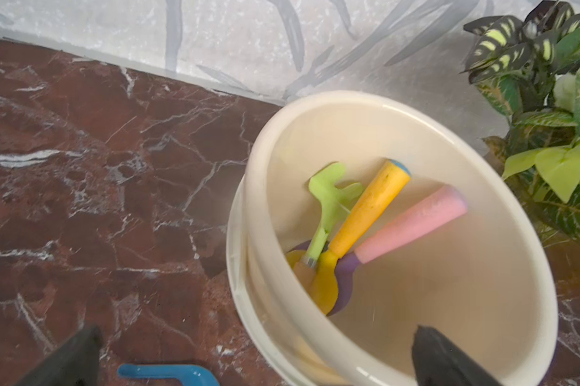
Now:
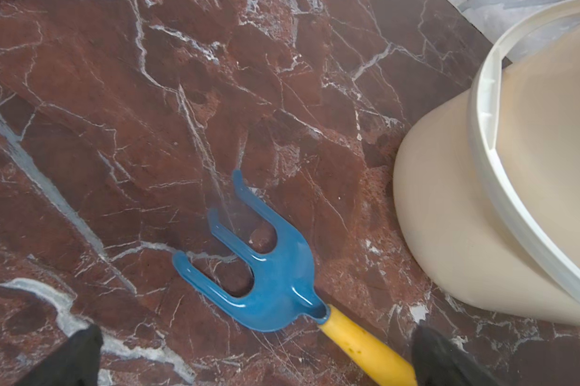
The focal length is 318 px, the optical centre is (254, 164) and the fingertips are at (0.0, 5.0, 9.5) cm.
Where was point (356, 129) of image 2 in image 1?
[193, 250]
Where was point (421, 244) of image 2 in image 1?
[254, 331]
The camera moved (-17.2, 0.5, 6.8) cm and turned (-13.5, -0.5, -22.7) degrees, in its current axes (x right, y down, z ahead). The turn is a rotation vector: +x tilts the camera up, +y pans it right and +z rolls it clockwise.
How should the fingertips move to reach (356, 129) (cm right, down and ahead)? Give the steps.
Same point in image 1: (193, 250)
Lens distortion: small
Without the rotation = (193, 250) rotated by (13.5, 0.5, 22.7) degrees = (184, 146)
Shift in x = 184 − 356 = -172 px
Pixels from centre = 184 − 254 = -70 px
Depth = (focal length × move right − pixels from centre × move ahead) / shift = (318 × (-17.2) − (-70) × 6.8) / (-172) = (-5469.6 − (-476)) / (-172) = -4993.6 / (-172) = 29.0 cm
Right of the camera ≈ 9.4 cm
Down from the camera ≈ -3.0 cm
Offset = (right, down, depth) − fingertips = (9.4, -3.0, 29.0) − (0.0, 5.0, 9.5) = (9.4, -8.0, 19.5) cm
If I closed now, would that point be between the fingertips? no
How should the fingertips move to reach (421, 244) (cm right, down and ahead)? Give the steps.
Same point in image 1: (254, 331)
Lens distortion: small
Without the rotation = (254, 331) rotated by (13.5, 0.5, 22.7) degrees = (212, 235)
Shift in x = 212 − 421 = -209 px
Pixels from centre = 212 − 254 = -42 px
Depth = (focal length × move right − pixels from centre × move ahead) / shift = (318 × (-17.2) − (-42) × 6.8) / (-209) = (-5469.6 − (-285.6)) / (-209) = -5184 / (-209) = 24.8 cm
Right of the camera ≈ 13.1 cm
Down from the camera ≈ 5.8 cm
Offset = (right, down, depth) − fingertips = (13.1, 5.8, 24.8) − (0.0, 5.0, 9.5) = (13.1, 0.8, 15.3) cm
If I closed now, would that point be between the fingertips? no
